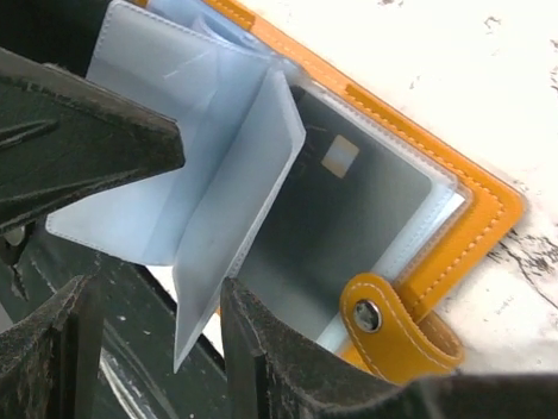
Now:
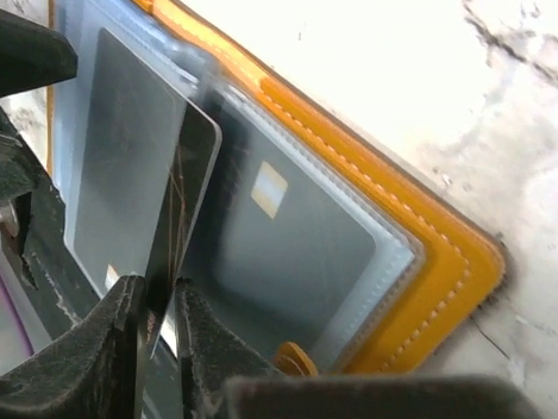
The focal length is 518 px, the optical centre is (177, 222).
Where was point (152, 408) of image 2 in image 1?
[166, 405]
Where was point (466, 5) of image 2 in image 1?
[552, 77]
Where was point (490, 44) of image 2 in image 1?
out of view
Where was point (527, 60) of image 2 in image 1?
out of view
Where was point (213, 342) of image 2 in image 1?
on the gripper
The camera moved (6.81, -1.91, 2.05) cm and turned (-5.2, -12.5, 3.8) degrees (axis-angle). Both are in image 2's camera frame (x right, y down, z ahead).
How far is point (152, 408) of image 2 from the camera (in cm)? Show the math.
In image 1: (166, 405)
Lens distortion: small
Corrected for the turn = (166, 405) rotated by (5.2, 12.5, -3.8) degrees = (290, 353)
Disparity in x = 290 − 152 = 138 px
Pixels from centre = 290 − 177 = 113 px
Depth = (focal length × move right − pixels from centre × move ahead) / disparity = (518 × 6.81 − 113 × 2.05) / 138 = (3527.58 − 231.65) / 138 = 3295.93 / 138 = 23.9 cm
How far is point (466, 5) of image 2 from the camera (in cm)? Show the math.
In image 1: (552, 77)
Lens distortion: too large to triangulate
Estimated depth ≈ 7.6 cm
